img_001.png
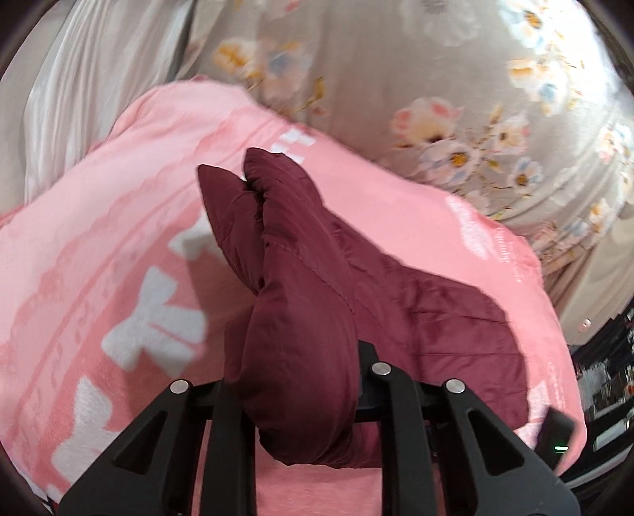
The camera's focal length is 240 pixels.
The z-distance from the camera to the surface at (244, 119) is 0.50m.
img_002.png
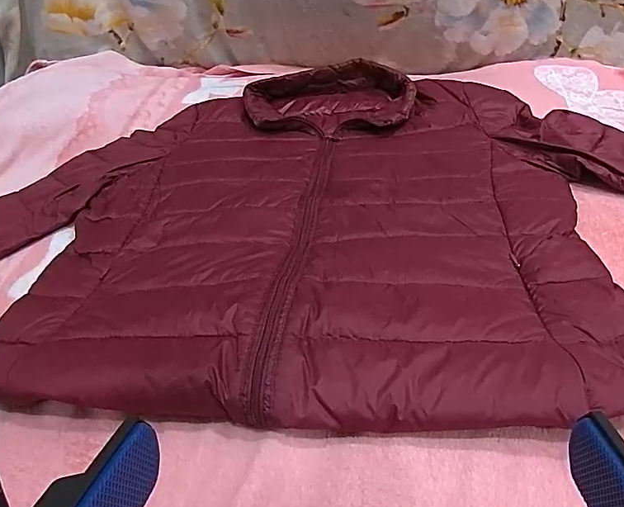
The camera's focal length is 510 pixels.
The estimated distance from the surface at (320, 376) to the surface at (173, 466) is 0.10m.
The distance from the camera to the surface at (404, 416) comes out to 0.27m.
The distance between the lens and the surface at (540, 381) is 0.26m.
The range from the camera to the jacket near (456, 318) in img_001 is 0.29m.
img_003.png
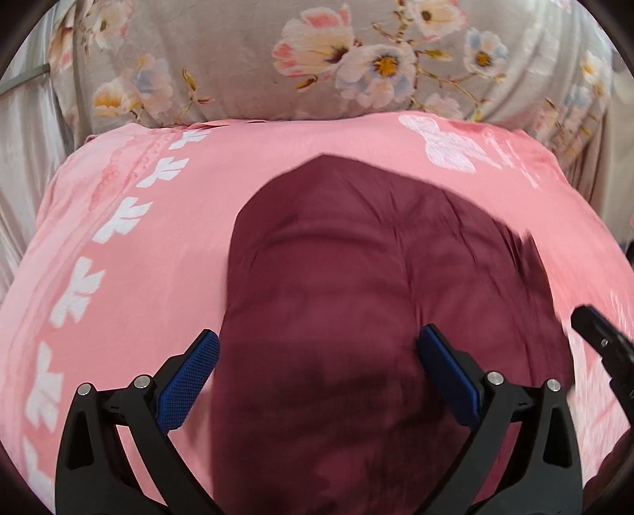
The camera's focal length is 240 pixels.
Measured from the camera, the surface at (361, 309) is 0.12m away.
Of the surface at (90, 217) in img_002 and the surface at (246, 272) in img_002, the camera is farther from the surface at (90, 217) in img_002.
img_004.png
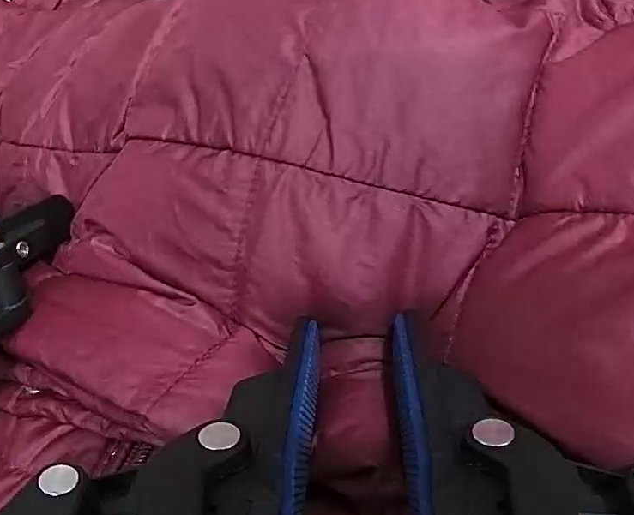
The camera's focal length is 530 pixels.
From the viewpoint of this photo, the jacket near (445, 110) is 0.12m away.
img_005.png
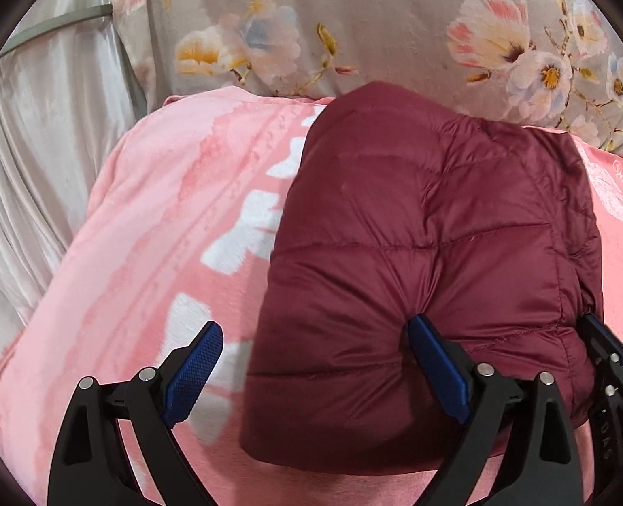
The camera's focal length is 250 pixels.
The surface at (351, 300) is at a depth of 0.10m.
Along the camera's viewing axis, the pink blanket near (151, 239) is 0.27m out.
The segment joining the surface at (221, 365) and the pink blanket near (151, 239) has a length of 0.20m.
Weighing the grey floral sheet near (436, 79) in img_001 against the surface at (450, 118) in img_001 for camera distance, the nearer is the grey floral sheet near (436, 79) in img_001.
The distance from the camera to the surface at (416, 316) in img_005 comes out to 0.09m.
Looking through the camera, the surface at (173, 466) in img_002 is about 0.27m away.
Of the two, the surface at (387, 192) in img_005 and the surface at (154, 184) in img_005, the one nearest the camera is the surface at (387, 192) in img_005.
